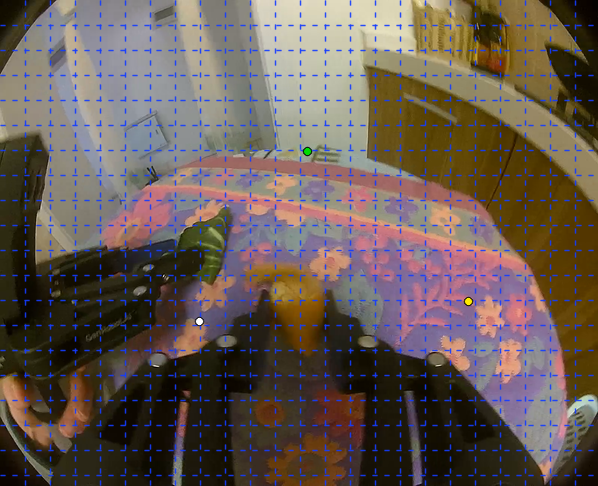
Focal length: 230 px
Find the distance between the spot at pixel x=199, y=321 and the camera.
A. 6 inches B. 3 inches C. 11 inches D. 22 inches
A
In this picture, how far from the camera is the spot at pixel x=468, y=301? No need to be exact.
5 inches
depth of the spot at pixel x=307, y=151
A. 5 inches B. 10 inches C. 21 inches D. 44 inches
B
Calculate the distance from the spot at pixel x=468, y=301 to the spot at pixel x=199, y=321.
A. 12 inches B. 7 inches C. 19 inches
B
